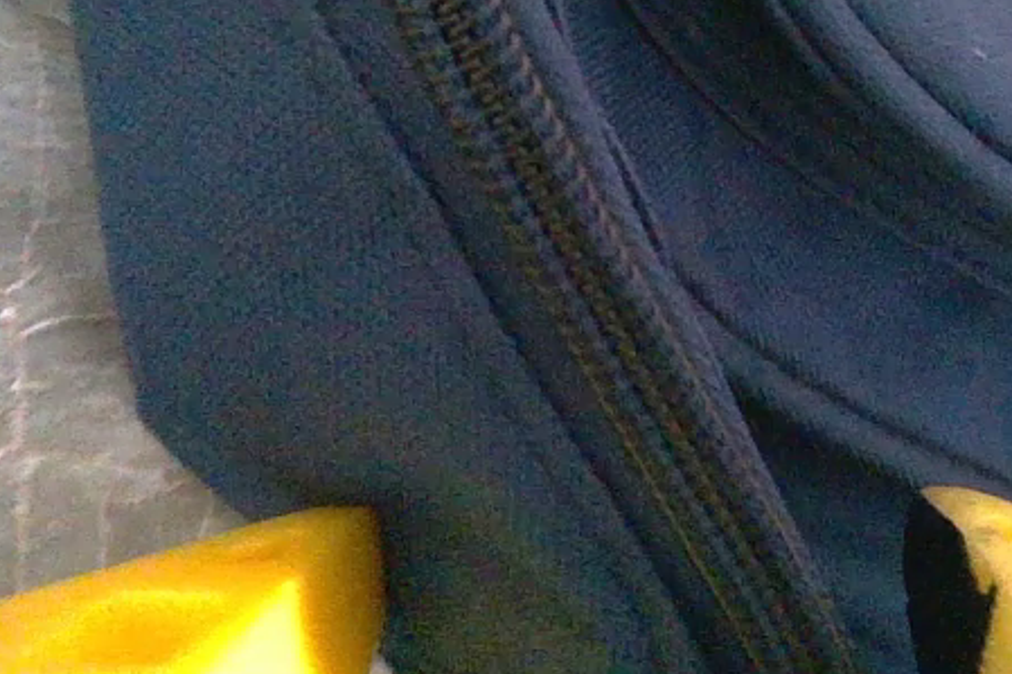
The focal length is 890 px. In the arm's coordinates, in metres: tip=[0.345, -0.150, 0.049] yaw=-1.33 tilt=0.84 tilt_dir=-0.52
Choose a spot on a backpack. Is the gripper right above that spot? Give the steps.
Backpack: pixel (690, 116)
Spot straight below the gripper: (642, 537)
Gap right in the image ≈ 0.020 m
Gap up in the image ≈ 0.051 m
Image right, in the arm's axes = (cos(yaw), sin(yaw)) = (cos(-1.33), sin(-1.33)) = (0.238, -0.971)
Image up, in the arm's axes = (-sin(yaw), cos(yaw)) = (0.971, 0.238)
Move = gap right · image right + gap up · image up = 0.020 · (0.238, -0.971) + 0.051 · (0.971, 0.238) = (0.054, -0.007) m
Target = tip + move = (0.345, -0.150) + (0.054, -0.007) = (0.399, -0.157) m
Length of the move = √(0.054² + (-0.007)²) = 0.054 m
Lined up (within 0.02 m)? 0.054 ≥ 0.02, so no
